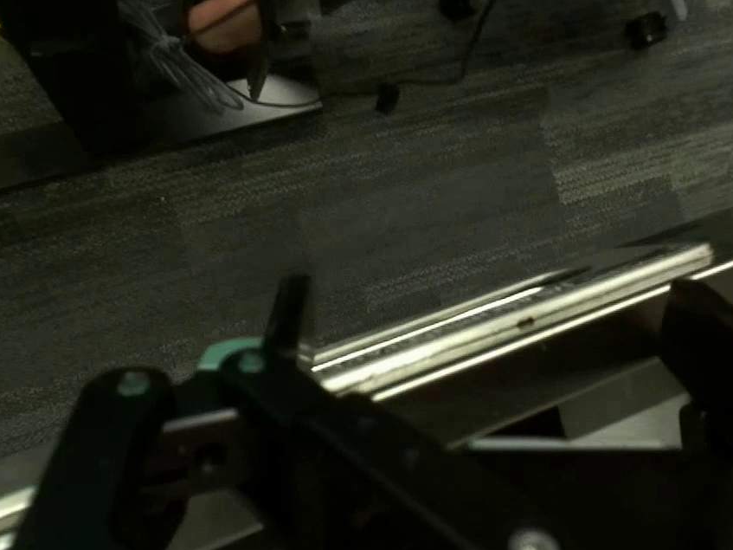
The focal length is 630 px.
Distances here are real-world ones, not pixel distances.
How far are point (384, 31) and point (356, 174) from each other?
0.243 meters

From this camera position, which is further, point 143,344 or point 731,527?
point 143,344

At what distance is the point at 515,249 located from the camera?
3.559 ft

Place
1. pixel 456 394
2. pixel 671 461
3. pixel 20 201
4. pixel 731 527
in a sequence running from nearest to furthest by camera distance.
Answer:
1. pixel 731 527
2. pixel 671 461
3. pixel 456 394
4. pixel 20 201

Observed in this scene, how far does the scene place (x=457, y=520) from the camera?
0.071 metres

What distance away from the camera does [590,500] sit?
0.085m

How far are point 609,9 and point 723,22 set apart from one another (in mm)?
251

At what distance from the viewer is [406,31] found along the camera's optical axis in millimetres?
1052

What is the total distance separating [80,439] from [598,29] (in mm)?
1244

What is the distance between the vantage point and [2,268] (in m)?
0.888

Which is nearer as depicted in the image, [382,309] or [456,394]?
[456,394]

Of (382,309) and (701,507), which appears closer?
(701,507)

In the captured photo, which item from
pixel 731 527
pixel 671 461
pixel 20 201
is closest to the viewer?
pixel 731 527

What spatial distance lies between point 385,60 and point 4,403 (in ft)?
2.506

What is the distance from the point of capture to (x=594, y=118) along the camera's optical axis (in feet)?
3.728

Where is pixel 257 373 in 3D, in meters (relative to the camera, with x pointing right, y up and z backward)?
(-0.019, -0.017, -0.111)

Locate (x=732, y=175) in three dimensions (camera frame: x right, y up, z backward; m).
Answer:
(0.695, 0.189, -1.197)

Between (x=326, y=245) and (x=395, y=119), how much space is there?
0.240 metres

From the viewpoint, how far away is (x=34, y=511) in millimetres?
81

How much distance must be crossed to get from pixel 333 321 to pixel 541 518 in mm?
934

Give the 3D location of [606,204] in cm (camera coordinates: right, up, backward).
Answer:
(43.0, 12.6, -113.3)

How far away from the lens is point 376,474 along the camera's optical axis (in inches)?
3.19

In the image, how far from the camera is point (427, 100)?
1057 mm
